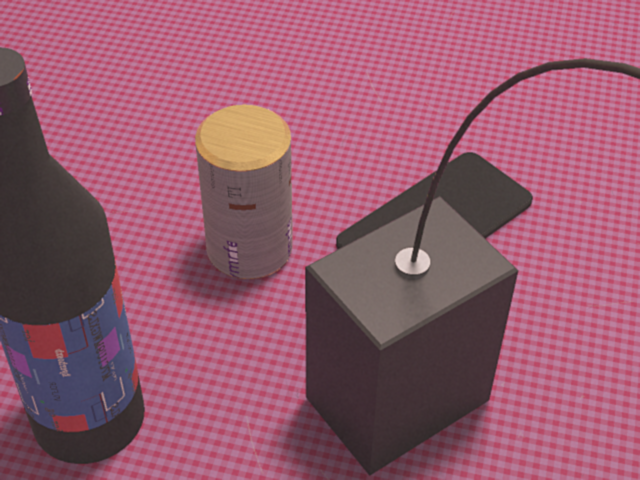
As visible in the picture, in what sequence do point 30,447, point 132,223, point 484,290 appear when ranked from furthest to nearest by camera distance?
1. point 132,223
2. point 30,447
3. point 484,290

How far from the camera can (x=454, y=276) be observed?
63.5cm

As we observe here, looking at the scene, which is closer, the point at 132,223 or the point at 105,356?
the point at 105,356

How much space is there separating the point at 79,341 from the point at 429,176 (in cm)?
36.2

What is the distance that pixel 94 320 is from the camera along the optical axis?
61.5 cm

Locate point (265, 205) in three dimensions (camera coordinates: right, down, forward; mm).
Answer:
(-38, -24, 758)

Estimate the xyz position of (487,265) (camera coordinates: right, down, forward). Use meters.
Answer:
(0.099, 0.015, 0.641)

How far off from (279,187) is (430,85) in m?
0.268

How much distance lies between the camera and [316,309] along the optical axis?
25.82 inches

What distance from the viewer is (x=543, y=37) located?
101.5cm

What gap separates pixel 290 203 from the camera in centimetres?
78.8

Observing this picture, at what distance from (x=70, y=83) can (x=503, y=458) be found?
20.09 inches

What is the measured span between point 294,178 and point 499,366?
0.779ft

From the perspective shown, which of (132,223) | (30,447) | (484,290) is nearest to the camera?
(484,290)

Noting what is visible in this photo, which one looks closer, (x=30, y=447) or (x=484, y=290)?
(x=484, y=290)

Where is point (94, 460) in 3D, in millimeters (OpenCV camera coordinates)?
(-148, 144, 710)

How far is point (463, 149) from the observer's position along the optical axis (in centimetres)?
91.3

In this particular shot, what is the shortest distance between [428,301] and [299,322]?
0.187 meters

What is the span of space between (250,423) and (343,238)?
174mm

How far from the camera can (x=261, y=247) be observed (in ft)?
2.585

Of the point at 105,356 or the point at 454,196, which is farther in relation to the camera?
the point at 454,196

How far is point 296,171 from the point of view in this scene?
2.933 feet

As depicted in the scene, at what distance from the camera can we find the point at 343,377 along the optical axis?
2.189ft
